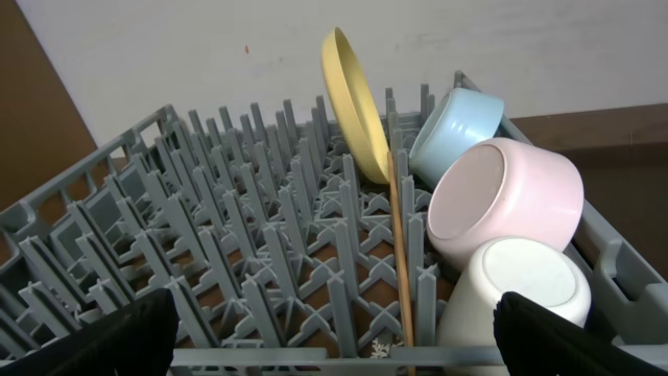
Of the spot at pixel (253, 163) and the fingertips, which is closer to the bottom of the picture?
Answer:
the fingertips
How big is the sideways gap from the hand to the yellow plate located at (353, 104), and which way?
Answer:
1.5 cm to the right
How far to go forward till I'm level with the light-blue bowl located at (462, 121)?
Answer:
24.2 cm
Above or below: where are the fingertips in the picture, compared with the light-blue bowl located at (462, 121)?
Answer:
below
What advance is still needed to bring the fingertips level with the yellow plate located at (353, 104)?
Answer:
23.3 cm
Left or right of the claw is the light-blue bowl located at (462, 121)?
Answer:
right
